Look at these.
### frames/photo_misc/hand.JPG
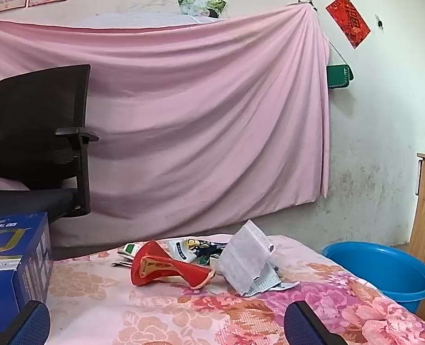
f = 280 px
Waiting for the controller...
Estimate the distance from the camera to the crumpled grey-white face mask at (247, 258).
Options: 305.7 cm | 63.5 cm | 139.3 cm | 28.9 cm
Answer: 28.9 cm
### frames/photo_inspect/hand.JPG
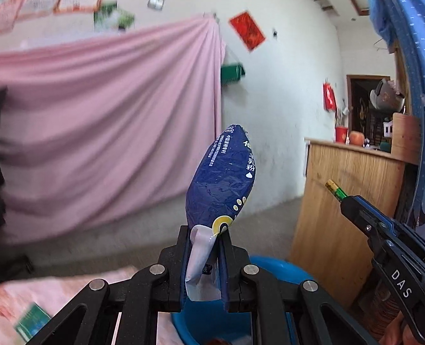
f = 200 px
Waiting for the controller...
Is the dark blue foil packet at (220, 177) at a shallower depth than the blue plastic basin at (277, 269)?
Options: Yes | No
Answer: Yes
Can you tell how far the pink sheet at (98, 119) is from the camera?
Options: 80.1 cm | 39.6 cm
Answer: 80.1 cm
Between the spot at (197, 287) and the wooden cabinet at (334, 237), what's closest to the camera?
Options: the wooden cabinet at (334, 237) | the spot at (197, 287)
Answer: the spot at (197, 287)
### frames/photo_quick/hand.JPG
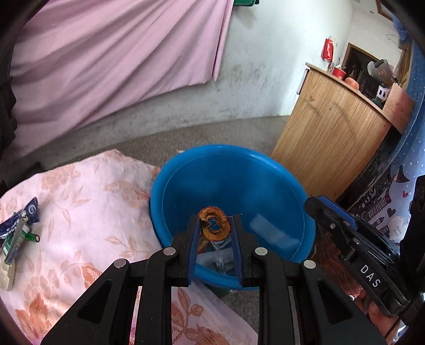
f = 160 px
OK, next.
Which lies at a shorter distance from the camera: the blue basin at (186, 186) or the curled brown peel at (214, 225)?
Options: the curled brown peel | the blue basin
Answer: the curled brown peel
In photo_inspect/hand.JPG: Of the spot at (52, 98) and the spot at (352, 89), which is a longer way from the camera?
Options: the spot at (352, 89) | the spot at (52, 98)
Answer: the spot at (352, 89)
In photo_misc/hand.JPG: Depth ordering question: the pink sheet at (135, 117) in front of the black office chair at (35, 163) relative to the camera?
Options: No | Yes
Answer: No
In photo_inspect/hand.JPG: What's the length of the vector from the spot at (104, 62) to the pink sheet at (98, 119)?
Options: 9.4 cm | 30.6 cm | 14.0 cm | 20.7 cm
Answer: 30.6 cm
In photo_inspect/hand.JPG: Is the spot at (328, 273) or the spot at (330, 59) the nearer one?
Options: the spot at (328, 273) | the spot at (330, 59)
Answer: the spot at (328, 273)
